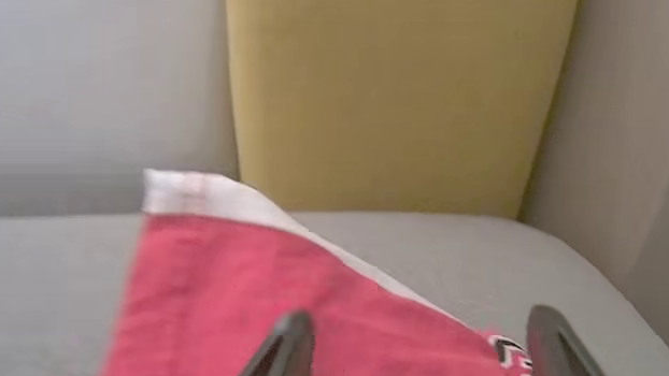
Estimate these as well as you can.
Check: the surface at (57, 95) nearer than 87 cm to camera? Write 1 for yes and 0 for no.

1

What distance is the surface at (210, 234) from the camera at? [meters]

around 0.174 m

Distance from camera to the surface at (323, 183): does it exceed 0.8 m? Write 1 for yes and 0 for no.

0

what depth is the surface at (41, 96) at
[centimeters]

around 60.6 cm

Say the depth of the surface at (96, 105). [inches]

around 24.1 in

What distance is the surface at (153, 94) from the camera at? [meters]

around 0.667 m

